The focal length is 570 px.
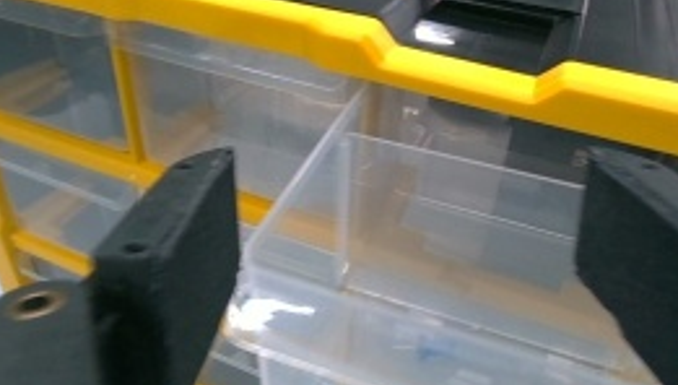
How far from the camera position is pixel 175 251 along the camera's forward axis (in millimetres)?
73

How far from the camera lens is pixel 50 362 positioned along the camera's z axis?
57 mm

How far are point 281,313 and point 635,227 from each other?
7.4 centimetres

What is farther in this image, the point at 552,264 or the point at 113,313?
the point at 552,264

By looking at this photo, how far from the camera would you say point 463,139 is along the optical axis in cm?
20.5

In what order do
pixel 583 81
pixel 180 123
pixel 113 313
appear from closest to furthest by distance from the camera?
pixel 113 313 < pixel 583 81 < pixel 180 123

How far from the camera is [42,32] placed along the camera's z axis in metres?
0.28

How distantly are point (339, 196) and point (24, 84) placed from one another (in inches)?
8.16

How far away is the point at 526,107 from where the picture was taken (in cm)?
17.8

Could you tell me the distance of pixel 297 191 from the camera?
6.22 inches

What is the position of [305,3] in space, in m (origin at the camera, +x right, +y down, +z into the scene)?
(-0.013, -0.072, 0.210)

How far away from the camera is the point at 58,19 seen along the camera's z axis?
0.809 ft

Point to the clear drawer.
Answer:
(435,217)

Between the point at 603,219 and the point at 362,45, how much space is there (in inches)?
4.74

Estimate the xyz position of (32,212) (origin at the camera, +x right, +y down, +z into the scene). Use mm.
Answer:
(-195, 12, 368)

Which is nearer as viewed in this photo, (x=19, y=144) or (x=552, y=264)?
(x=552, y=264)

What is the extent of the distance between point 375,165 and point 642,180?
11.0 cm

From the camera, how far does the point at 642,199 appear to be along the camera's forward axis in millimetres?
79
